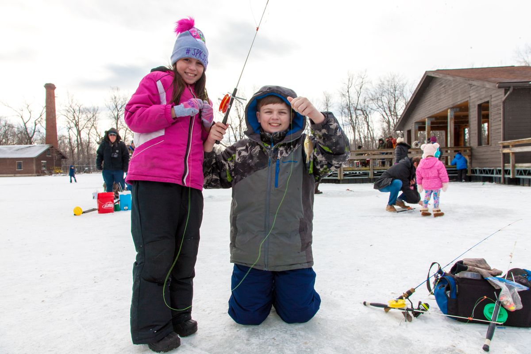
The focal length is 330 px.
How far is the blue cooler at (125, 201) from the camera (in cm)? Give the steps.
Edges: (125, 192), (126, 210)
Actual size: about 41.7 cm
Size in pixels = sqrt((126 - 125)^2 + (210 - 192)^2) = 18 px
Depth = focal length * actual size / size in pixels = 330 * 41.7 / 18 = 764.5 cm
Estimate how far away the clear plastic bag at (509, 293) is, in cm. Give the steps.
Edges: (487, 277), (527, 290)
Actual size: about 24.4 cm
Size in pixels = sqrt((527 - 487)^2 + (290 - 277)^2) = 42 px
Depth = focal length * actual size / size in pixels = 330 * 24.4 / 42 = 191.7 cm
